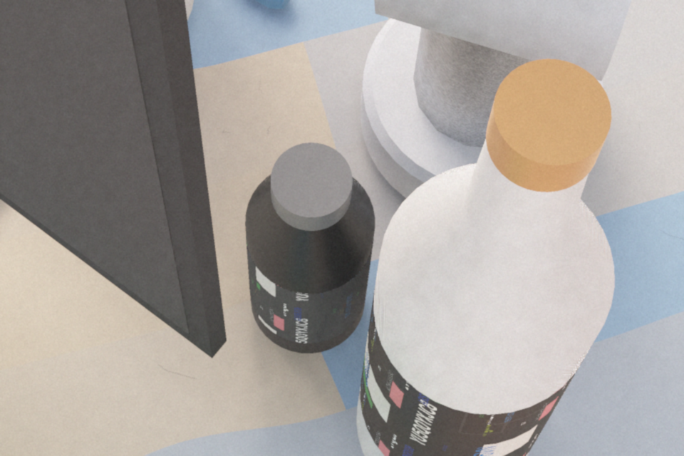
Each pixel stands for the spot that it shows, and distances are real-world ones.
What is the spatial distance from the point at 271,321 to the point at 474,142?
11.8cm

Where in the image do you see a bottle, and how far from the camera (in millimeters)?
(491, 281), 457 millimeters

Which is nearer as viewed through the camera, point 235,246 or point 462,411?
point 462,411

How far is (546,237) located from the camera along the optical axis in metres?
0.437

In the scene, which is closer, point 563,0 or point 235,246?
point 563,0

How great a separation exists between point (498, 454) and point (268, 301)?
118mm

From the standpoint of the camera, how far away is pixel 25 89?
424 millimetres

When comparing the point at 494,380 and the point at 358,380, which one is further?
the point at 358,380

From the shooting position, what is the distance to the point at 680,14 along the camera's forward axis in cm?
75.4

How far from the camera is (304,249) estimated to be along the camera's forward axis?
588 millimetres

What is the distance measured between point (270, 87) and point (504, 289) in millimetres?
298

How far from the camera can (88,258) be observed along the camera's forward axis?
1.765ft

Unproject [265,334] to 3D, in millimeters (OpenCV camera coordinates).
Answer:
(-34, 47, 685)

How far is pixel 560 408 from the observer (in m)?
0.678

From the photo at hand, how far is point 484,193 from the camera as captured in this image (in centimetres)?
42.7

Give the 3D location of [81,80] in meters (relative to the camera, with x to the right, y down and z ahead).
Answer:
(-0.064, -0.036, 0.385)

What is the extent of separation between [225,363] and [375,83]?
0.461ft

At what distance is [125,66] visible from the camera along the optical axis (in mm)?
356
